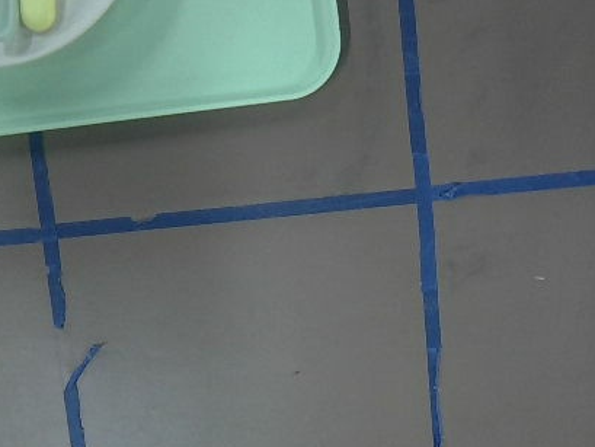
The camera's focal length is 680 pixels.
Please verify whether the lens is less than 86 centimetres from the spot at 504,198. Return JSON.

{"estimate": true}

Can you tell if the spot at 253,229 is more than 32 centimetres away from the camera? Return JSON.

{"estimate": true}

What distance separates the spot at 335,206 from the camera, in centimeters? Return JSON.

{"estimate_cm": 43.8}

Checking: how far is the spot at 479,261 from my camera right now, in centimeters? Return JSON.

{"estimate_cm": 43.7}

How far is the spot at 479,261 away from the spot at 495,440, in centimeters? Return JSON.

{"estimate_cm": 12.3}

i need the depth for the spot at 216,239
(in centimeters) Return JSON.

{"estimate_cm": 44.1}

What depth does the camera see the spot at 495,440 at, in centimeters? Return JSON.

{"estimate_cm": 44.3}

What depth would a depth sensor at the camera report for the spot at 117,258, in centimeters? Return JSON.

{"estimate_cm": 44.3}

